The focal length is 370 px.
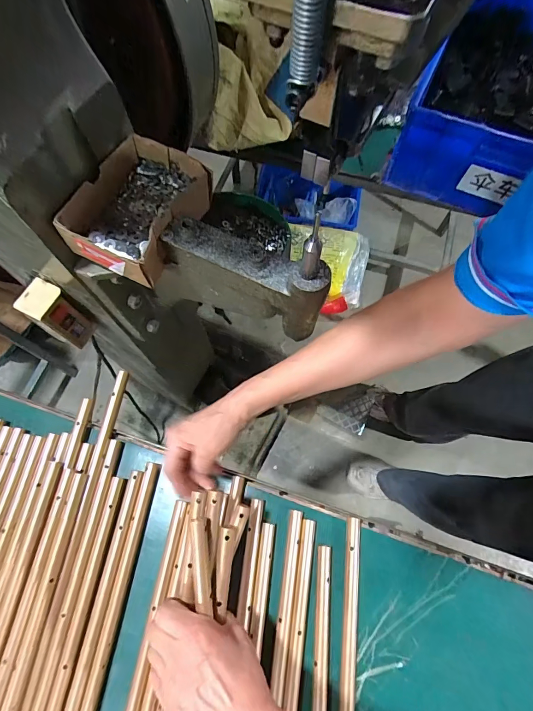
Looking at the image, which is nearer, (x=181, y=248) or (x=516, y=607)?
(x=181, y=248)

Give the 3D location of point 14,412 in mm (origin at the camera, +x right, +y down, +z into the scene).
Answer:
(-351, 79, 513)

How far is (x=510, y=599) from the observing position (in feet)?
1.44

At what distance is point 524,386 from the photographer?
1.851 ft

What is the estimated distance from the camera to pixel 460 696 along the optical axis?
40.5 centimetres

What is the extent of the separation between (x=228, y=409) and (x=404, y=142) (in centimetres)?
50.1

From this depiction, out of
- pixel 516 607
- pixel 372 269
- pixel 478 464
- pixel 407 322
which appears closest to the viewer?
pixel 407 322

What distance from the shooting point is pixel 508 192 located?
1.966 feet

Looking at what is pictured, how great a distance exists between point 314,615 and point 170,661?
0.18 metres

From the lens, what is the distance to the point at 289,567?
1.451 ft

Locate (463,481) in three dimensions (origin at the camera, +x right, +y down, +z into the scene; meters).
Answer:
(0.479, 0.306, 0.895)

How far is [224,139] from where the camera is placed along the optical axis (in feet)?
2.12

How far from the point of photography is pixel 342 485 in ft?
3.87

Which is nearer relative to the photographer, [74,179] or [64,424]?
[74,179]

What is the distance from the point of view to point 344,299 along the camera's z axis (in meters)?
1.26

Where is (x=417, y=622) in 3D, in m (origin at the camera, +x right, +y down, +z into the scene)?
(0.177, 0.312, 0.429)

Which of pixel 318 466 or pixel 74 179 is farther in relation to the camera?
pixel 318 466

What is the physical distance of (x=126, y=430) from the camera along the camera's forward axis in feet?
3.79

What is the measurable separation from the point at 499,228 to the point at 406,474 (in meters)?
0.97

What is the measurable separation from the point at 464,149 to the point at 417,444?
0.89 meters

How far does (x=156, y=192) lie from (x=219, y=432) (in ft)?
0.93

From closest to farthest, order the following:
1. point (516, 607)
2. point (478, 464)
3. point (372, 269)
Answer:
1. point (516, 607)
2. point (478, 464)
3. point (372, 269)

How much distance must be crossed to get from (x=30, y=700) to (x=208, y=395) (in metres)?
0.76
